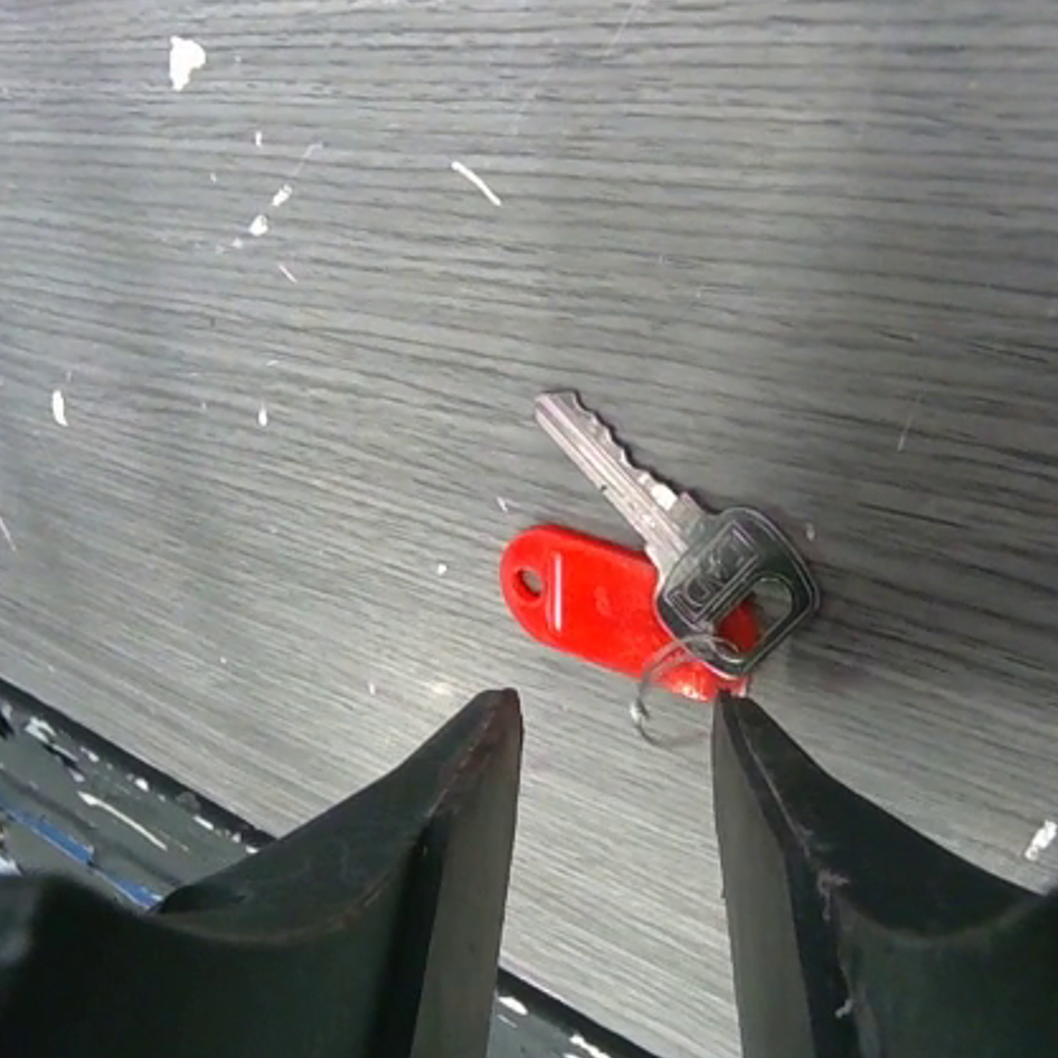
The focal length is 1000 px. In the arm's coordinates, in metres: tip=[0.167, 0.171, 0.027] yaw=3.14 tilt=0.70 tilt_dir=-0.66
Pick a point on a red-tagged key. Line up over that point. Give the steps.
Red-tagged key: pixel (681, 551)
Where the gripper would land: (664, 670)
Offset right in the picture ≈ 0.002 m
Offset up in the picture ≈ 0.021 m
Picture right, in the arm's axes = (cos(yaw), sin(yaw)) = (cos(3.14), sin(3.14)) = (-1.000, 0.002)
Picture up, in the arm's axes = (-sin(yaw), cos(yaw)) = (-0.002, -1.000)
Move = offset right * picture right + offset up * picture up = 0.002 * (-1.000, 0.002) + 0.021 * (-0.002, -1.000) = (-0.002, -0.021) m
New position = tip + move = (0.167, 0.171) + (-0.002, -0.021) = (0.165, 0.150) m
Length of the move = sqrt((-0.002)^2 + (-0.021)^2) = 0.021 m
Lined up before moving (within 0.02 m)? 0.021 >= 0.02, so no
